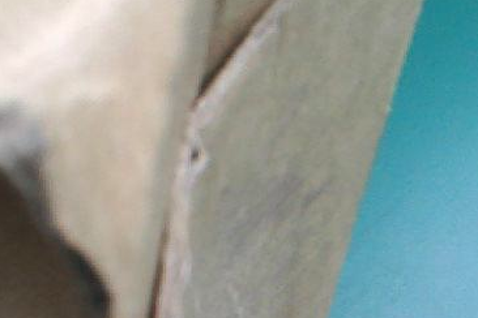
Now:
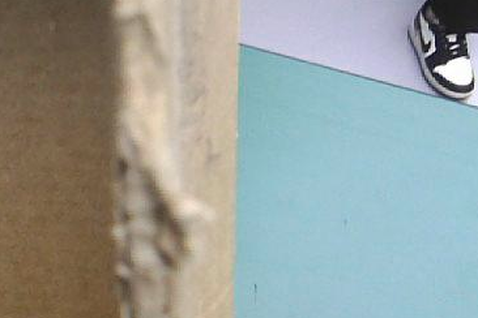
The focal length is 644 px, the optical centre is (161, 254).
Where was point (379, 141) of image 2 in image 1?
out of view
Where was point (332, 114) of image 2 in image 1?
out of view
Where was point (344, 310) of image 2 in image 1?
out of view
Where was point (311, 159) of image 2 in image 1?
out of view
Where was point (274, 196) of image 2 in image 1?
out of view
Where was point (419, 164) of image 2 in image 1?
out of view
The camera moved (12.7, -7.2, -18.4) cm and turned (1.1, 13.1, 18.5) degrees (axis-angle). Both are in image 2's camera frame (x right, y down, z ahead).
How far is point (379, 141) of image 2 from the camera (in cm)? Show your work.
Match in image 1: out of view, so can't triangulate
Depth by eye ≈ 52.2 cm
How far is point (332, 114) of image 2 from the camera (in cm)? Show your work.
Match in image 1: out of view, so can't triangulate
Depth by eye ≈ 53.5 cm
